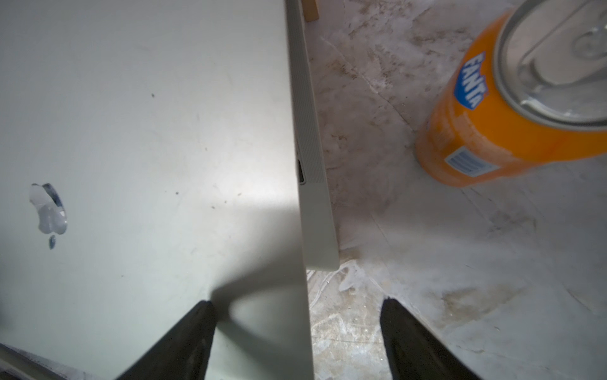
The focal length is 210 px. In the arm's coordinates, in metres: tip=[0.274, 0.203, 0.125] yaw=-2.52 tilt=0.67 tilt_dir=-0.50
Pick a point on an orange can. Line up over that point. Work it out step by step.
Orange can: at (519, 115)
Where the gripper would land: (337, 264)
Offset right in the picture ≈ 0.084 m
Offset up in the picture ≈ 0.074 m
Picture right, in the arm's axes = (cos(yaw), sin(yaw)) = (cos(-2.52), sin(-2.52)) = (-0.813, -0.582)
Picture up, in the arm's axes = (-sin(yaw), cos(yaw)) = (0.582, -0.813)
Move = offset right × picture right + offset up × picture up = 0.084 × (-0.813, -0.582) + 0.074 × (0.582, -0.813) = (-0.025, -0.109) m
New position = tip + move = (0.274, 0.203) + (-0.025, -0.109) = (0.249, 0.094) m
Distance to move = √((-0.025)² + (-0.109)²) = 0.112 m
Already lined up (within 0.02 m)? 0.112 ≥ 0.02, so no
